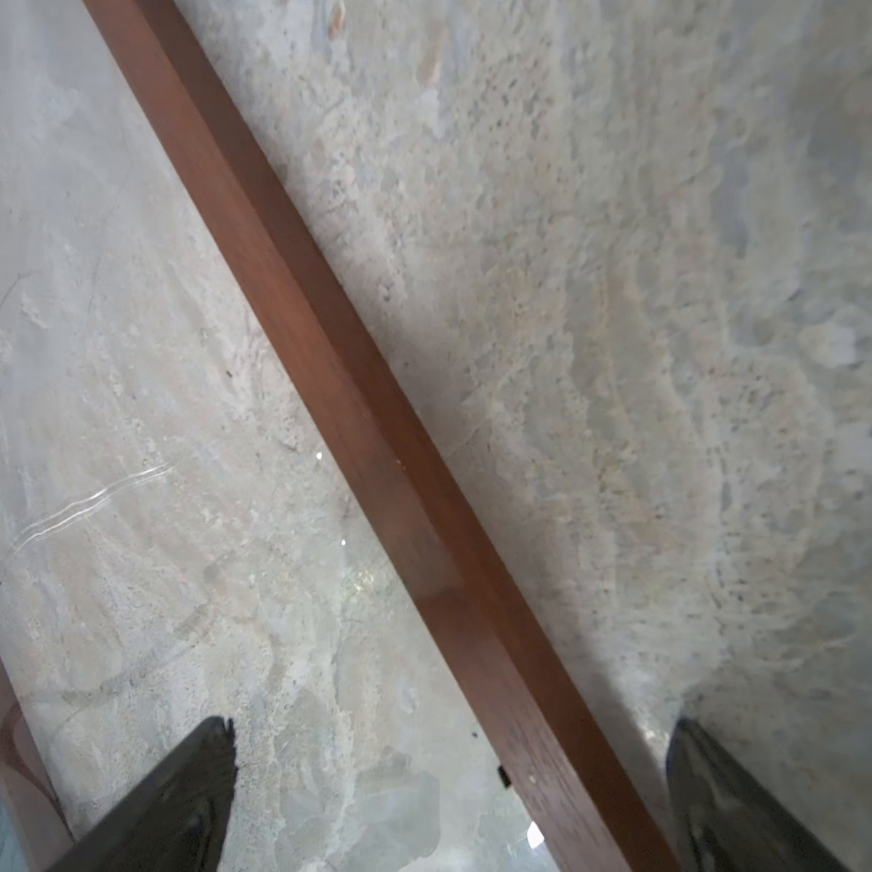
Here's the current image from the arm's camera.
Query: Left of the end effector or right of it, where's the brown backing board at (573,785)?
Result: Going by the photo, right.
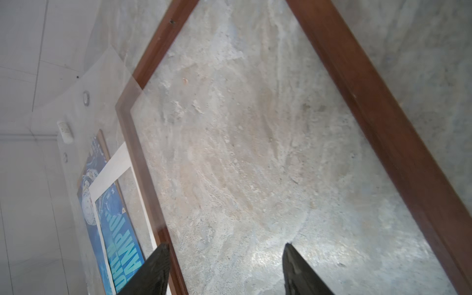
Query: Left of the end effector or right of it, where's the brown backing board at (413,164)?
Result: Going by the photo, right.
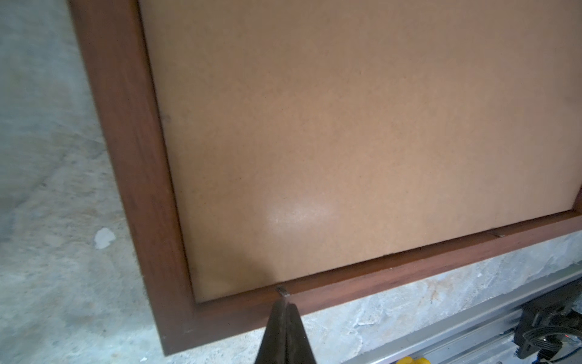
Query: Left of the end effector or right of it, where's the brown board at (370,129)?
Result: Going by the photo, right.
